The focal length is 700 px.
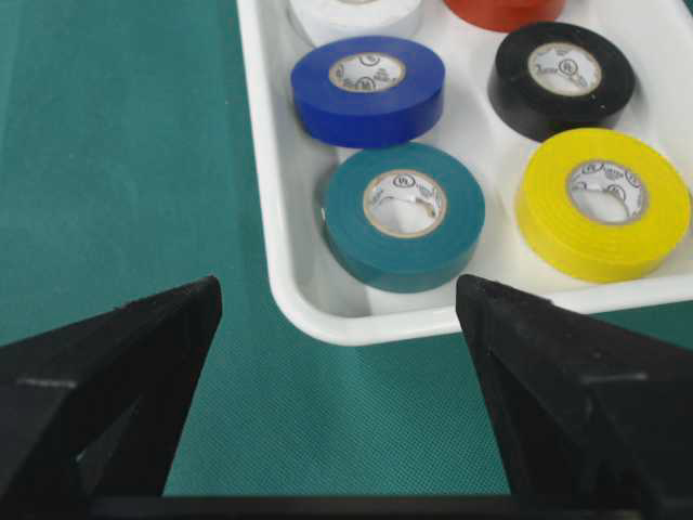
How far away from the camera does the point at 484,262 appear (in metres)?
0.320

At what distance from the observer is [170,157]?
13.79 inches

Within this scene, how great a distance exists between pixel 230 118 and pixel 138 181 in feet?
0.192

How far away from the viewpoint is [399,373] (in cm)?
29.3

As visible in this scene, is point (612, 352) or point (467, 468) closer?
point (612, 352)

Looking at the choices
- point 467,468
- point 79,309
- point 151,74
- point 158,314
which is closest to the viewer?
point 158,314

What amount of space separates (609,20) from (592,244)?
166 millimetres

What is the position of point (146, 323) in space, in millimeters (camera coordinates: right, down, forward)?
(-32, 9, 116)

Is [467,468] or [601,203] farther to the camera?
[601,203]

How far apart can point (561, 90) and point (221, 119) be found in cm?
17.2

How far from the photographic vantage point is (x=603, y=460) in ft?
0.274

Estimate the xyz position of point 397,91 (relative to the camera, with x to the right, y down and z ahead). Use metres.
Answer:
(0.026, -0.083, 0.326)

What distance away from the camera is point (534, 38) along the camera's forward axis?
1.198 ft

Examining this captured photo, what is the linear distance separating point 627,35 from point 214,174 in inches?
9.26

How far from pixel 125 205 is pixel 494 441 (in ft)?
0.654

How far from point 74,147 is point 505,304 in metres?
0.289

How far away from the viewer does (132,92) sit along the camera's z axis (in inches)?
14.66

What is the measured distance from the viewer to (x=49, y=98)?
1.214 feet

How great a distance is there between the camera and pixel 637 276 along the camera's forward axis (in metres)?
0.308

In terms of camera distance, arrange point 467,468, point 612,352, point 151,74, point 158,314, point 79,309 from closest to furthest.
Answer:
point 612,352 < point 158,314 < point 467,468 < point 79,309 < point 151,74

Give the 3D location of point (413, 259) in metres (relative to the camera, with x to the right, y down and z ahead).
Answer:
(0.030, -0.005, 0.297)

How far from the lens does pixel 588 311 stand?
0.865 ft

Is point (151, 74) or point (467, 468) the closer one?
point (467, 468)
